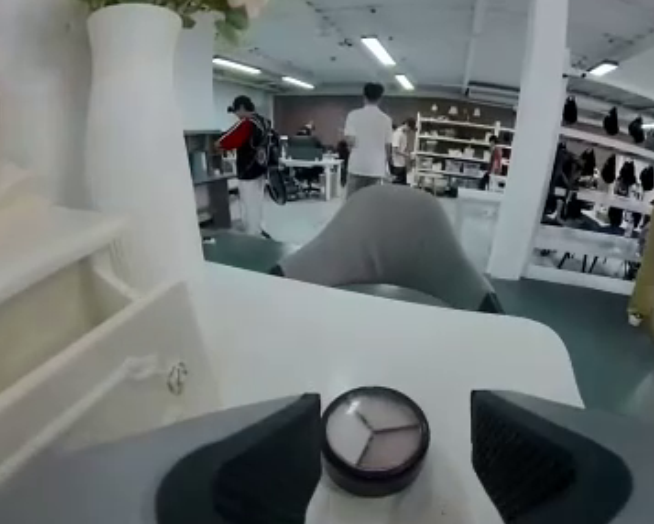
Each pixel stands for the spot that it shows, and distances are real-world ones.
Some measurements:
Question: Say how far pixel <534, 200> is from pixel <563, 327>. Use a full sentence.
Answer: distance from pixel <534, 200> to pixel <563, 327> is roughly 0.87 meters

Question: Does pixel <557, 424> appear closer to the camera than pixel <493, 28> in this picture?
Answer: Yes.

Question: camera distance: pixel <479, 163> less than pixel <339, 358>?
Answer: No.

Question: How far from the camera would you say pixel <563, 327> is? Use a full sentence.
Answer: In this image, the depth of pixel <563, 327> is roughly 1.24 meters.

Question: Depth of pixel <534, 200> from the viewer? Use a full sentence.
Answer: The camera sees pixel <534, 200> at a depth of 1.50 meters.

